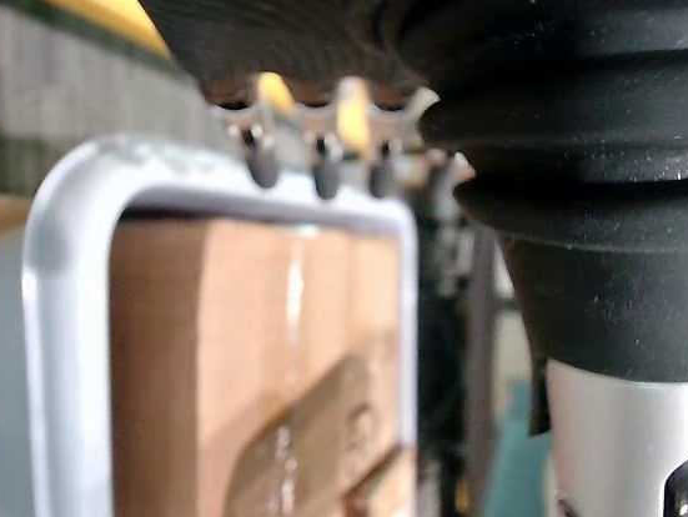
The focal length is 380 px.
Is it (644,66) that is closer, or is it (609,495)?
(644,66)

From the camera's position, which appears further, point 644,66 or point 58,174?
point 58,174

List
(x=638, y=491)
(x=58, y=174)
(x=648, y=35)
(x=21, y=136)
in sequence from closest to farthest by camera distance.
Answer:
(x=648, y=35) < (x=638, y=491) < (x=58, y=174) < (x=21, y=136)

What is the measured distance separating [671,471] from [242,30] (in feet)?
0.379

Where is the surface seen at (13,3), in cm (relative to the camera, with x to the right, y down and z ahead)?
(-43.1, -33.3, 48.8)

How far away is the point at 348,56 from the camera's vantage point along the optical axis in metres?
0.089

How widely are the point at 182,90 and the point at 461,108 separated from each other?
77.6 centimetres

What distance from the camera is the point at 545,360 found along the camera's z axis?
0.073m

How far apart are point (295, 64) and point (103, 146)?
0.141 meters

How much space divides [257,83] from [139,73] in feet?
2.191

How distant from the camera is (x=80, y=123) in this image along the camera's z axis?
0.567 m

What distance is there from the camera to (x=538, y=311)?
7.0 centimetres

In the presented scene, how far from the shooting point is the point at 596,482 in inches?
2.76

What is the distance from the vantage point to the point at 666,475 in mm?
64

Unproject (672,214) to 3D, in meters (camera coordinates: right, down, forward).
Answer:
(0.043, -0.006, 0.050)

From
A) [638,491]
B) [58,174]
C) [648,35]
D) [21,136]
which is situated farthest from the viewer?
[21,136]

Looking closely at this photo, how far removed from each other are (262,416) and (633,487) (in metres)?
0.229

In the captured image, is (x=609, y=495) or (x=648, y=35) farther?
(x=609, y=495)

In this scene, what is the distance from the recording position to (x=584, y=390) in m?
0.068

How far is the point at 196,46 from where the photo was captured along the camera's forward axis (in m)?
0.087

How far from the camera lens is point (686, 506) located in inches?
2.55

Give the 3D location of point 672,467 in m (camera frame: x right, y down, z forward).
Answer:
(0.056, 0.036, 0.063)

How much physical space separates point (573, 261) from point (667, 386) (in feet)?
0.080
